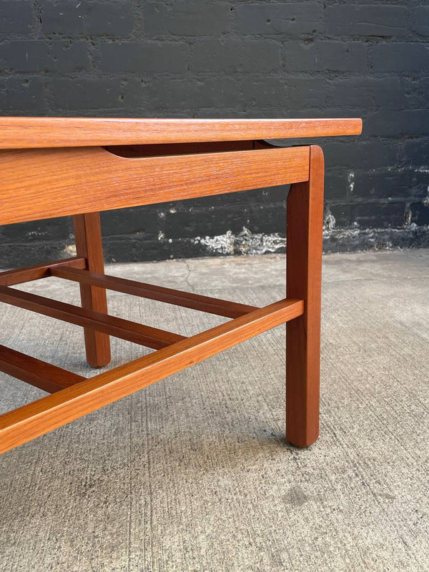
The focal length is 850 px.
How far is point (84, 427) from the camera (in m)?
1.541
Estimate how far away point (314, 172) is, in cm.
140.2
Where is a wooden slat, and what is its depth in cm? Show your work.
Position in the image: (156, 292)
Edges: (51, 271), (253, 309)
Apparent size = √((253 − 51)² + (309 − 271)²) = 206 px
Actual size ≈ 35.8 cm
Distance = focal length × actual size / apparent size = 850 × 35.8 / 206 = 147.7 cm
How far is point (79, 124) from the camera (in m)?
1.132
